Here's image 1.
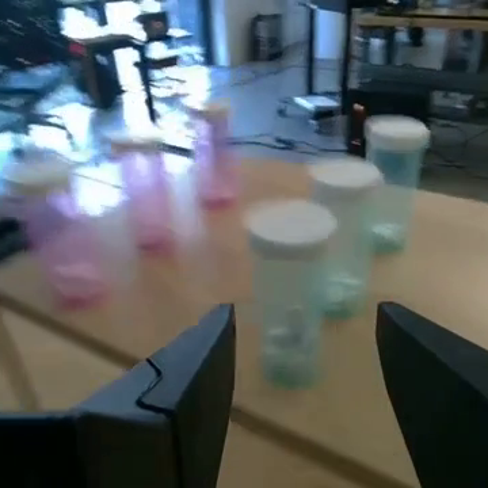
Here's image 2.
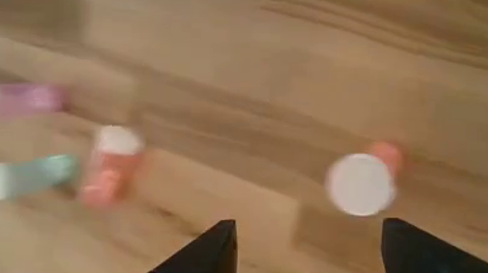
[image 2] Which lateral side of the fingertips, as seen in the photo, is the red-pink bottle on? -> right
